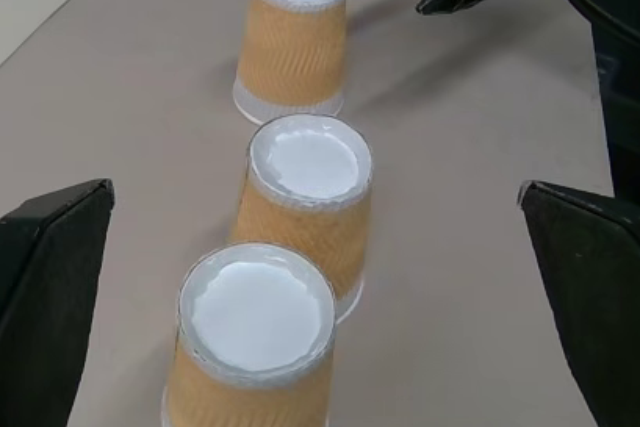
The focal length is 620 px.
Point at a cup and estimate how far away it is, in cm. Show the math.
Location: (248, 388)
Opposite edges: (173, 367), (330, 380)
Apparent span = √((330 - 173)² + (380 - 367)²) = 158 px
True span ≈ 5.4 cm
Depth = focal length · true span / apparent span = 620 · 5.4 / 158 = 21.2 cm
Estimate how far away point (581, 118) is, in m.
0.403
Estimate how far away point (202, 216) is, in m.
0.327
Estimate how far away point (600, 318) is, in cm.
8.1
